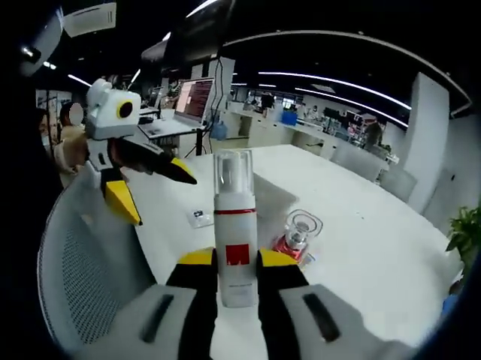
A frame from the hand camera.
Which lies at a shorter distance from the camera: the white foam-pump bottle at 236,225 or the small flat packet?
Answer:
white foam-pump bottle
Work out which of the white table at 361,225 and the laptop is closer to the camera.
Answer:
white table
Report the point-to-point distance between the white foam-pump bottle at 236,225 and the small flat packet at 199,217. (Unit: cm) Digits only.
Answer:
29.1
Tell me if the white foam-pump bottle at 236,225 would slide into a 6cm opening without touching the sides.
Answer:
yes
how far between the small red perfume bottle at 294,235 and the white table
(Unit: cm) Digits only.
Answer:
43.1
